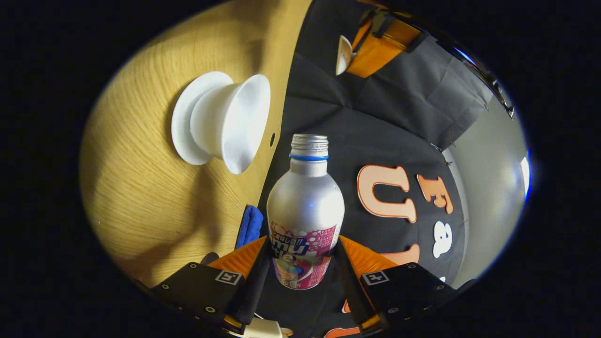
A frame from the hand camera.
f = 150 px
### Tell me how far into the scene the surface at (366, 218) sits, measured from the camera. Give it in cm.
47.8

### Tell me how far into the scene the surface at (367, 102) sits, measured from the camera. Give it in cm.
68.5

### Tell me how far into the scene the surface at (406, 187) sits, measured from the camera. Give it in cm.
56.7

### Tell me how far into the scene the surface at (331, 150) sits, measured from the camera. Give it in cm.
59.8

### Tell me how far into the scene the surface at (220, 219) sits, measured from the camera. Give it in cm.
21.2

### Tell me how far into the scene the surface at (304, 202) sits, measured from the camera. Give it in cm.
9.1

